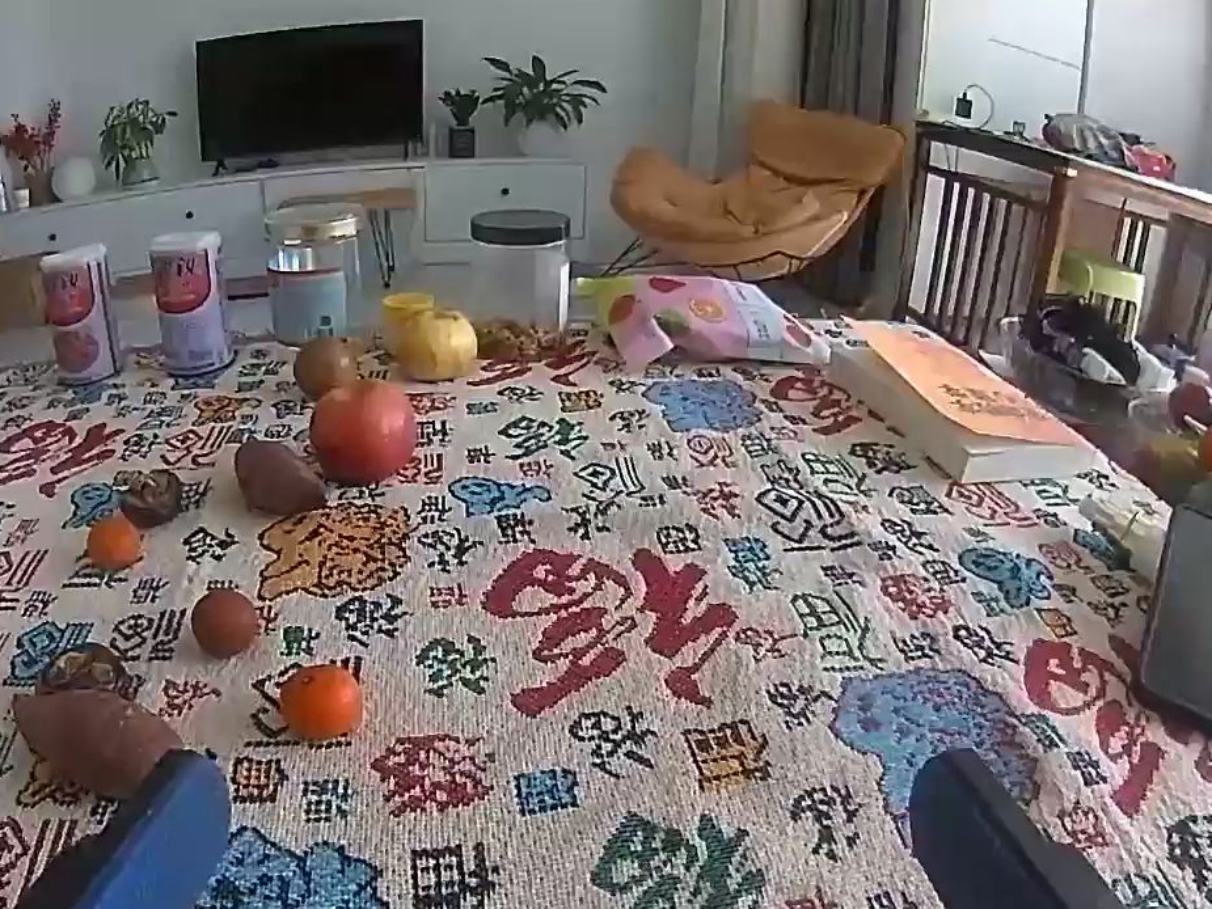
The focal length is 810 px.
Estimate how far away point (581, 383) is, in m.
0.64
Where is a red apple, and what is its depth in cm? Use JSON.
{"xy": [359, 422], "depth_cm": 46.7}
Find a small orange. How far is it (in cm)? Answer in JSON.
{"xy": [324, 700], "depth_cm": 30.6}
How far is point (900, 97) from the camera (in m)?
2.20
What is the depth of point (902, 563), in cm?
43.0
